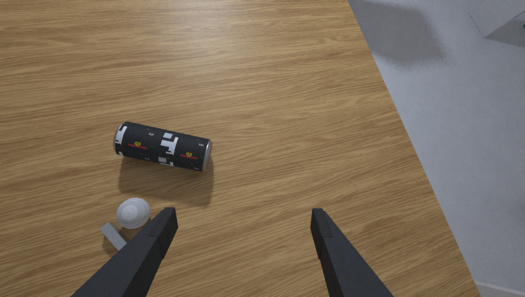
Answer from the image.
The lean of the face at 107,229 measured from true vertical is 90°.
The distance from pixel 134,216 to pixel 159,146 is 10 cm.
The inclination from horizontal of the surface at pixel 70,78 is 0°.
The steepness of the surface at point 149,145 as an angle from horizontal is 20°.
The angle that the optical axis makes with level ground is 70°.
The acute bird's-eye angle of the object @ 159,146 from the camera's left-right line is 9°.
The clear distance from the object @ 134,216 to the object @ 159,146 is 5 cm.
